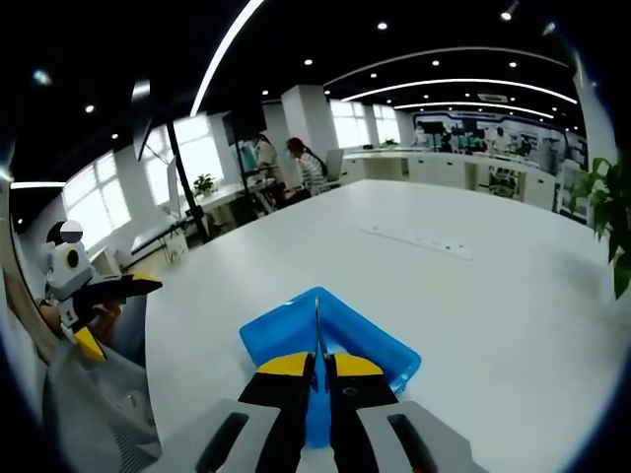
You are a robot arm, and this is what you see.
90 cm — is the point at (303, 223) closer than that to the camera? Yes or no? Yes
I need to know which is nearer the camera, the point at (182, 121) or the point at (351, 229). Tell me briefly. The closer one is the point at (351, 229).
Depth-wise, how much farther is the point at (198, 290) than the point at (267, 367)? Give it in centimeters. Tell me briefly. Looks like 34 cm.
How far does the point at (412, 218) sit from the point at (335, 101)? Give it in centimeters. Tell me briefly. Looks like 543 cm.
